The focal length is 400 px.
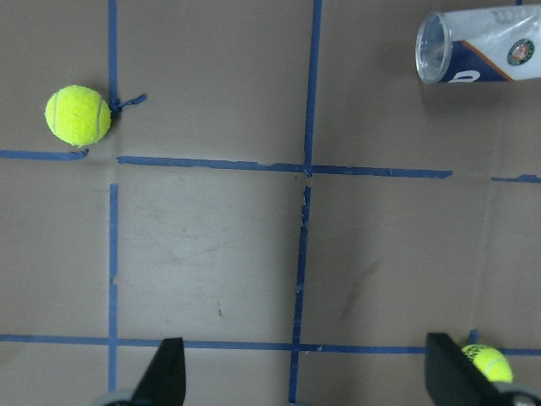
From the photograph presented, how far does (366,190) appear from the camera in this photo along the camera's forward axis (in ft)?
1.663

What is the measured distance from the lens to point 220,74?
18.86 inches

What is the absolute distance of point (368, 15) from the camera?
47.4cm

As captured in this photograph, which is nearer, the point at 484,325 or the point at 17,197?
the point at 17,197

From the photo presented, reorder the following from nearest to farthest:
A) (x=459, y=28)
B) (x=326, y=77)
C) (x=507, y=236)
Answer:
(x=459, y=28) → (x=326, y=77) → (x=507, y=236)

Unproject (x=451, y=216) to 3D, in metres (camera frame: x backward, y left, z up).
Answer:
(-0.516, -0.235, -0.018)

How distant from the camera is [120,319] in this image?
52.3 centimetres

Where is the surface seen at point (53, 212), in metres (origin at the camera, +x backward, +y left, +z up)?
(-0.498, 0.270, -0.012)

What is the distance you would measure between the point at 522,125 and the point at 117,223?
526 mm

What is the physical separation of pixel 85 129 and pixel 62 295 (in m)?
0.225

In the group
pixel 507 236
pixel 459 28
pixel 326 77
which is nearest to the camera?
pixel 459 28

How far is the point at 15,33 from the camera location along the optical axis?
1.523 feet

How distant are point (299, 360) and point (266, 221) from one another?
197 millimetres

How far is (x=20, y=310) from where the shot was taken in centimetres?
51.6

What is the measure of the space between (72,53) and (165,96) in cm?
11.8

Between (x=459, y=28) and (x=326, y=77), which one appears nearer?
(x=459, y=28)

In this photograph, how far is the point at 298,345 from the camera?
1.758 ft

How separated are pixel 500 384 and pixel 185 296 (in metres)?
0.407

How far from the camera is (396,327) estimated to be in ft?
1.762

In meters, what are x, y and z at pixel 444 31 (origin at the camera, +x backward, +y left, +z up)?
(-0.419, -0.184, 0.182)

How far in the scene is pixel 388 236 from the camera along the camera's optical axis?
0.517 meters

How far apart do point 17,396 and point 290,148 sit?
0.491m
